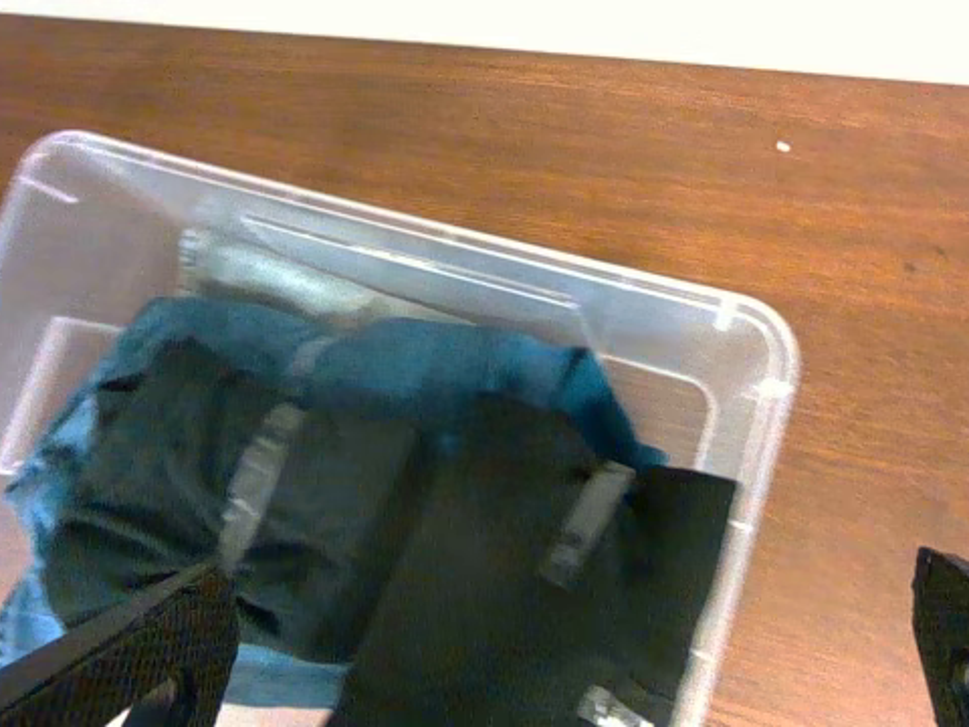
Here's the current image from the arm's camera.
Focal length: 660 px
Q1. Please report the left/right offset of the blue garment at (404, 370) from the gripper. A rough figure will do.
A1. left 7 centimeters

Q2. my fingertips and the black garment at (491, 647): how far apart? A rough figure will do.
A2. 16 centimeters

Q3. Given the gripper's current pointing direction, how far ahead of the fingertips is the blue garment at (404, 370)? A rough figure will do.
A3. 23 centimeters

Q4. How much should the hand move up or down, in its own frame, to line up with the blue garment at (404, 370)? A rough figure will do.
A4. down 7 centimeters

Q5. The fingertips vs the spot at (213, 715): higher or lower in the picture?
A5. higher

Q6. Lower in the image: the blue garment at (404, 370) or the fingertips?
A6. the fingertips

